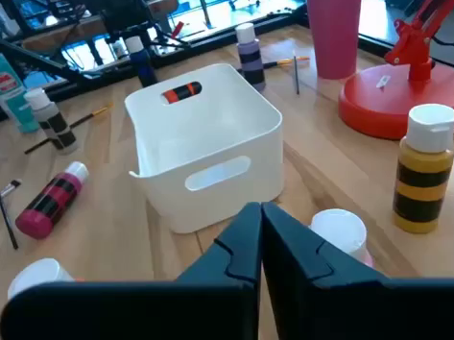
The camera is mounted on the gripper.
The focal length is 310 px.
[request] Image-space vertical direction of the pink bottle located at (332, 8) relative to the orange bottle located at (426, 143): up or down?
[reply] up
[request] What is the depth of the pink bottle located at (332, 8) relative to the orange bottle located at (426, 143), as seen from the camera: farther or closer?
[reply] farther
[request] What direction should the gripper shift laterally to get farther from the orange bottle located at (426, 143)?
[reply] left
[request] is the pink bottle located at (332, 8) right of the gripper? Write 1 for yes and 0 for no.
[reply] 1
